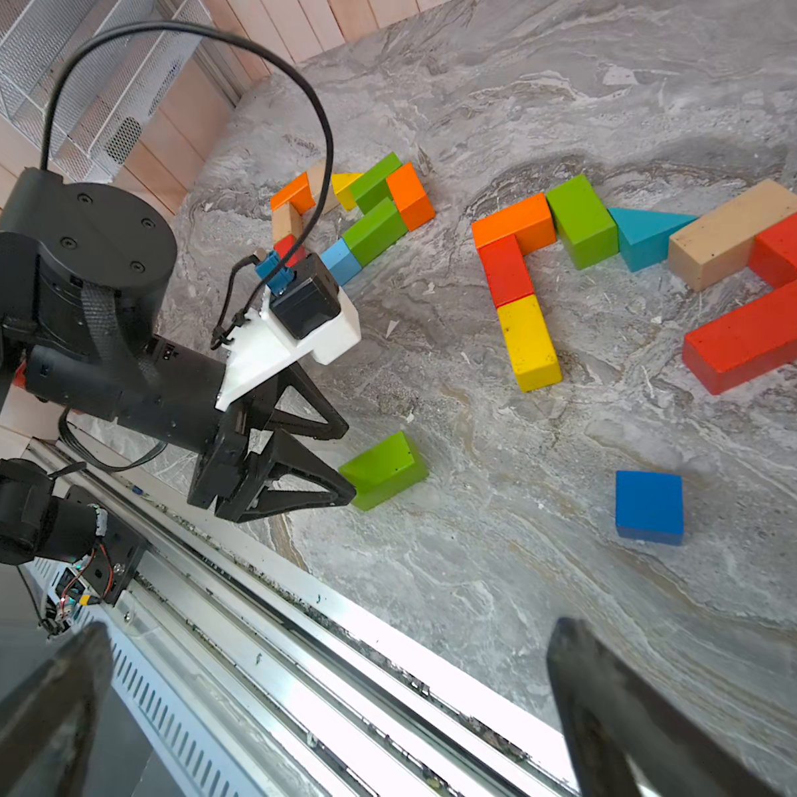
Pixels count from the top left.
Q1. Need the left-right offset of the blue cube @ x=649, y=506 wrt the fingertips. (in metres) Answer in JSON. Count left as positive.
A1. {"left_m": -0.17}

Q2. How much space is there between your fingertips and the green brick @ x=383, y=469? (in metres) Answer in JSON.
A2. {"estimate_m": 0.25}

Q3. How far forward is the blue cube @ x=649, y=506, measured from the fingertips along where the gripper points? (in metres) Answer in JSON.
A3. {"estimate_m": 0.13}

